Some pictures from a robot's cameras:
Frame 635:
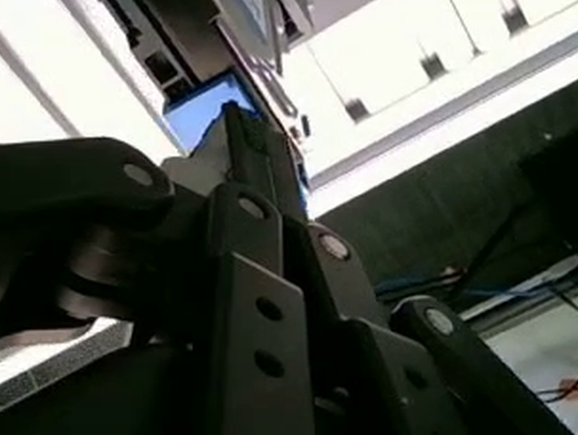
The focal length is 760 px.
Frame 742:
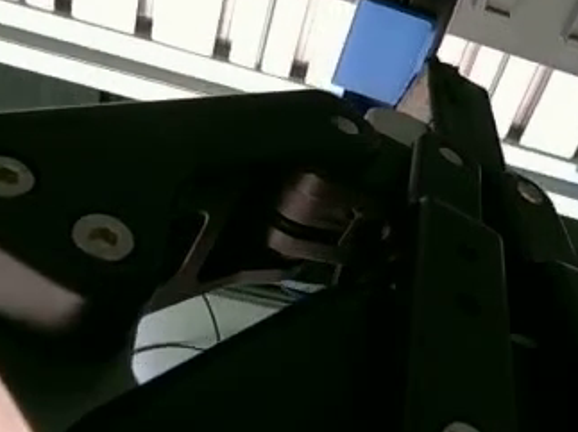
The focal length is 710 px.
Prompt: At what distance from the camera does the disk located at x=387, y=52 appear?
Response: 18.1 cm

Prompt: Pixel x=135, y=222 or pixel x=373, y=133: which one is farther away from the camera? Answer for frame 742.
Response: Pixel x=373, y=133

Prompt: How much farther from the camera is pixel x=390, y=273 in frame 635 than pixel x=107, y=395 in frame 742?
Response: 140.1 cm

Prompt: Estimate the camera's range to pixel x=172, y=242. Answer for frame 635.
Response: 11.0 cm

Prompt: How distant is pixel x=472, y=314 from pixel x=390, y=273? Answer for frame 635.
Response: 25.7 cm

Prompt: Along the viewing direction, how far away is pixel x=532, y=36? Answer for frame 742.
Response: 31.9 cm

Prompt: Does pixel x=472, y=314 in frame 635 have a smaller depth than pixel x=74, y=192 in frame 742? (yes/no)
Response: No

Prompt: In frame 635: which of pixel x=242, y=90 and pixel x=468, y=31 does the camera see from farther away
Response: Pixel x=468, y=31

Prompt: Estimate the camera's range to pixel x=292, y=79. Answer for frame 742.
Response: 36.4 cm

